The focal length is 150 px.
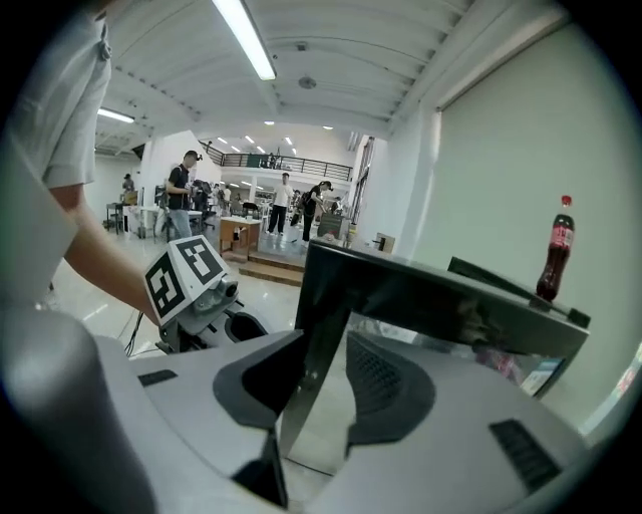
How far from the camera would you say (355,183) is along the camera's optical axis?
15.740ft

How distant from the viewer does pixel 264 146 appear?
446.7cm

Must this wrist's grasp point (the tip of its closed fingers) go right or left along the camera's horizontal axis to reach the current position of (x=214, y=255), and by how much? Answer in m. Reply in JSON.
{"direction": "left", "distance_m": 0.134}

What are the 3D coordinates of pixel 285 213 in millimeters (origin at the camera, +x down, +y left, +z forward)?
(-1203, 1069, 3903)

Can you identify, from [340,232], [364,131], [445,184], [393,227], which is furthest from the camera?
[340,232]

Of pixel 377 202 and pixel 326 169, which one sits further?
pixel 326 169

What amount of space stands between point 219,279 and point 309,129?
18.907 ft

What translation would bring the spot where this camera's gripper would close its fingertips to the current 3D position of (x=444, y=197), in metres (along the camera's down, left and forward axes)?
(-0.597, -1.077, 0.985)

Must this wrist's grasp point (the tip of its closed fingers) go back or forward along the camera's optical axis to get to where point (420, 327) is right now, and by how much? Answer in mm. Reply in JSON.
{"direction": "back", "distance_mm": 20}

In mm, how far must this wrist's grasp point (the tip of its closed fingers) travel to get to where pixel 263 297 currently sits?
1925

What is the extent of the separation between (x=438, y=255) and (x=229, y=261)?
2978mm

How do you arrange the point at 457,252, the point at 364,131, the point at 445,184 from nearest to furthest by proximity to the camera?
the point at 457,252, the point at 445,184, the point at 364,131

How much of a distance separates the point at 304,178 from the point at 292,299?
4660 millimetres

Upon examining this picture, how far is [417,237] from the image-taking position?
1438 mm

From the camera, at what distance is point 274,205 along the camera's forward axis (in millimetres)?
3783

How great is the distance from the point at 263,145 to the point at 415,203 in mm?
5596

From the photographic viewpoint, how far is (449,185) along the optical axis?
102.7 centimetres

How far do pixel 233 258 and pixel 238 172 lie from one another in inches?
164.48

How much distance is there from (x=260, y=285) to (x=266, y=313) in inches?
22.50

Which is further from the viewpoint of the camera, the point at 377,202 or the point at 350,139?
the point at 350,139

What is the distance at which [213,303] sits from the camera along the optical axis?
15.0 cm

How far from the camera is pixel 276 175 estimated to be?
471.7 cm

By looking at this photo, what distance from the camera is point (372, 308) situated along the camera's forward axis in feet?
0.314

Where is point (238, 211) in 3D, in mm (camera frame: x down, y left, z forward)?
(-1265, 2351, 3671)

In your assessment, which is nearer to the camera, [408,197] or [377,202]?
[408,197]

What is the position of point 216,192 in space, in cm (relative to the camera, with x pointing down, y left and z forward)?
(-214.9, 355.6, 408.4)

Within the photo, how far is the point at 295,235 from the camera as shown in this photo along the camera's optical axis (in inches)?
156.42
